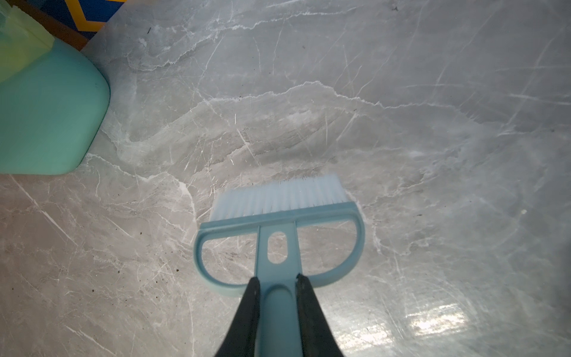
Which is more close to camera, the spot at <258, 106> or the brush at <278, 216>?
the brush at <278, 216>

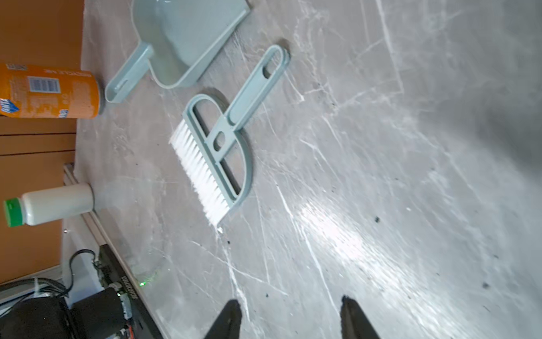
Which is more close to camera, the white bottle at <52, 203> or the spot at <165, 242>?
the spot at <165, 242>

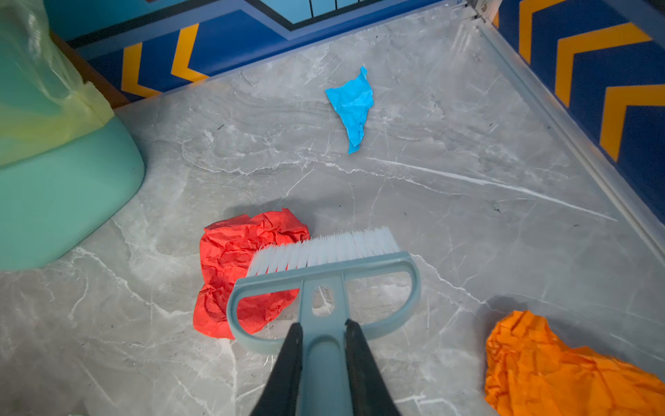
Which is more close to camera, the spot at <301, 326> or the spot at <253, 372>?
the spot at <301, 326>

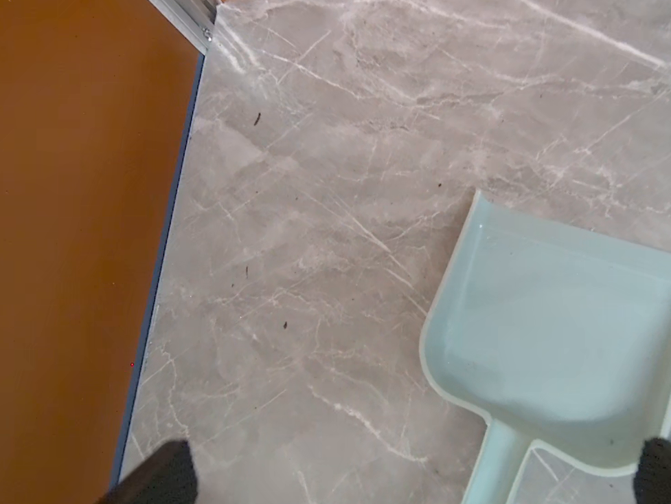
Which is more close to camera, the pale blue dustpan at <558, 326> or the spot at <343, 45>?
the pale blue dustpan at <558, 326>

